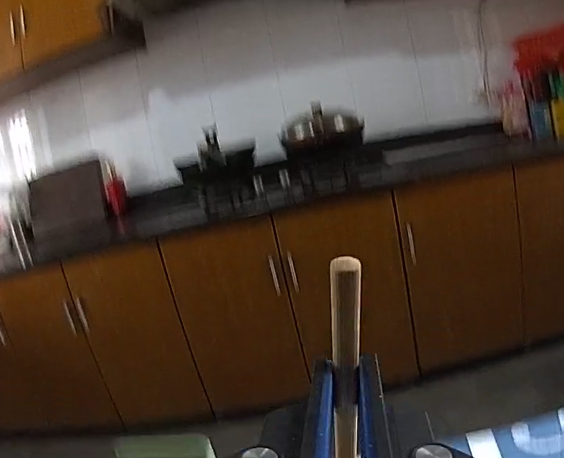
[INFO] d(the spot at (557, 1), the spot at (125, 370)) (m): 2.45
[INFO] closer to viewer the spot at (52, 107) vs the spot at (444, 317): spot at (444, 317)
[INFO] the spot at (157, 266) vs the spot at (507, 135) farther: spot at (507, 135)
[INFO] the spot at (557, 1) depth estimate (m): 1.68
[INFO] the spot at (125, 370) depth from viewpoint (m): 1.52
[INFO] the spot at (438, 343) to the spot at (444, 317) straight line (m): 0.10
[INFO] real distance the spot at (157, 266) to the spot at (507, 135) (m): 1.51
